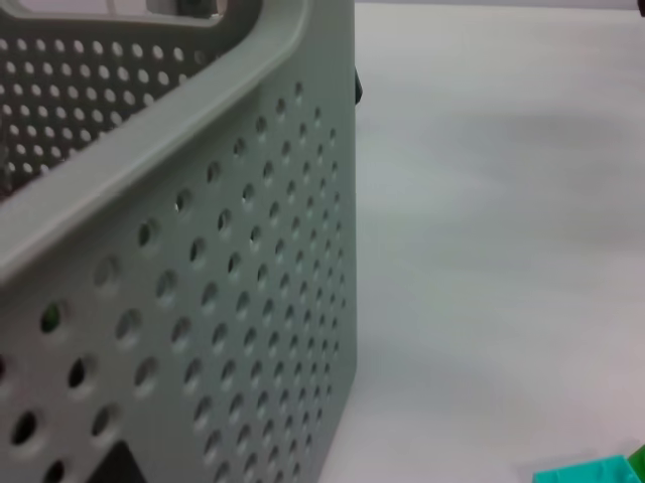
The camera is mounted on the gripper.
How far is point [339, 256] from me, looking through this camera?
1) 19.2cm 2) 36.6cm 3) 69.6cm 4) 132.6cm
1
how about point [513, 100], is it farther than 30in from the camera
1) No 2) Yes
1
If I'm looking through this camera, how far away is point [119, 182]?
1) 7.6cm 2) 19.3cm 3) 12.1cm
1
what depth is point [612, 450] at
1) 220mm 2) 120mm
1
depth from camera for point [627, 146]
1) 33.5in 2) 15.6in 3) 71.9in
2
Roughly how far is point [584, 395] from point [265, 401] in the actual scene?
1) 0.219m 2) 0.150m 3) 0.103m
2
